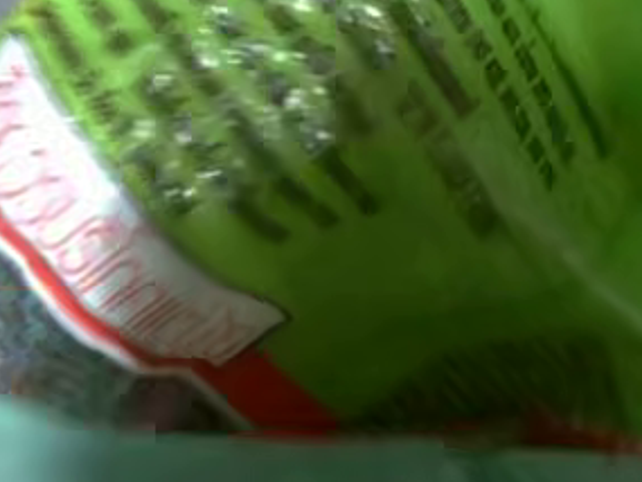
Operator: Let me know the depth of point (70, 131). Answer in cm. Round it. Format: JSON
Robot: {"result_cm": 8}
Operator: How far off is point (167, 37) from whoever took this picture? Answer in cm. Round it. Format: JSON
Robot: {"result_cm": 8}
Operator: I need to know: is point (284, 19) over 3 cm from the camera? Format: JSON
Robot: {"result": true}
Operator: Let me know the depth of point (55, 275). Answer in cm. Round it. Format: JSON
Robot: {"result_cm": 8}
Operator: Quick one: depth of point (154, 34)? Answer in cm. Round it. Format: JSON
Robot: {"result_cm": 8}
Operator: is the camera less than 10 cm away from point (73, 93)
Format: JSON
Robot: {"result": true}
